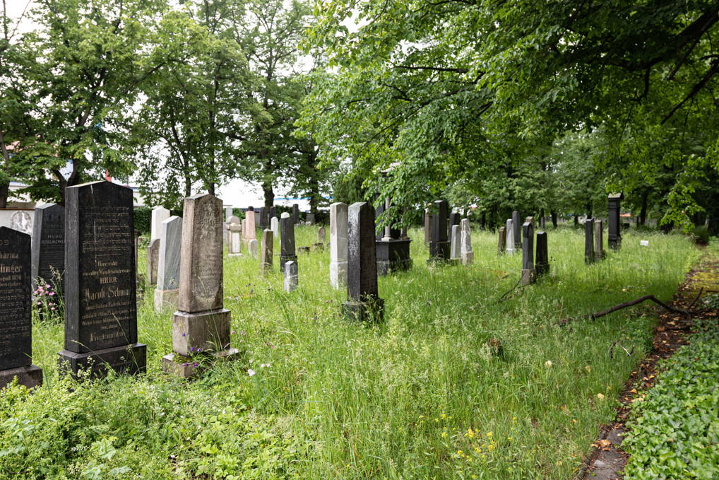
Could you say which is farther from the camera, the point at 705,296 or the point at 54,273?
the point at 705,296

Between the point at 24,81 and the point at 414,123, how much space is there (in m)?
21.6

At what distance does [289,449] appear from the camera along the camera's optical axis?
292 cm

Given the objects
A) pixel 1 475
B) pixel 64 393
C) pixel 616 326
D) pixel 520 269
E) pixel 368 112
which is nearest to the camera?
pixel 1 475

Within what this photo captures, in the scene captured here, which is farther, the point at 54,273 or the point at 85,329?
the point at 54,273

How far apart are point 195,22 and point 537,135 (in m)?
19.7

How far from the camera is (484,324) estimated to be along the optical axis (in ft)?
19.9

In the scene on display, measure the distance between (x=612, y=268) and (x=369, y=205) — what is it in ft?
26.9

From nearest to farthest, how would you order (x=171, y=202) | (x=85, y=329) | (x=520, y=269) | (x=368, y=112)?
(x=85, y=329) → (x=368, y=112) → (x=520, y=269) → (x=171, y=202)

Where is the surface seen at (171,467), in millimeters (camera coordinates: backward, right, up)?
(-2870, -1281, -1542)

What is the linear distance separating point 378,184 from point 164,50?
17.6 metres

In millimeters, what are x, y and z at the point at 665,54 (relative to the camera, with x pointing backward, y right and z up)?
(-5616, 4005, 2439)

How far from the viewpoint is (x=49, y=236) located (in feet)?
22.6

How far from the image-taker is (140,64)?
65.7 feet

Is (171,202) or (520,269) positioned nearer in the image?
(520,269)

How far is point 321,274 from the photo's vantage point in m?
9.79

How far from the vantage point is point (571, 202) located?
30.0 meters

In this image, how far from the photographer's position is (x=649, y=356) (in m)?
5.36

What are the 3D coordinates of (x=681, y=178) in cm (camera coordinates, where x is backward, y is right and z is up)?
(-928, 688, 133)

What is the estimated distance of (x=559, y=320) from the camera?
6.34 m

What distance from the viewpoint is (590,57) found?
224 inches

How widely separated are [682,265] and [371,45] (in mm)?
11624

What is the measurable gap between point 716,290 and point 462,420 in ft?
27.1
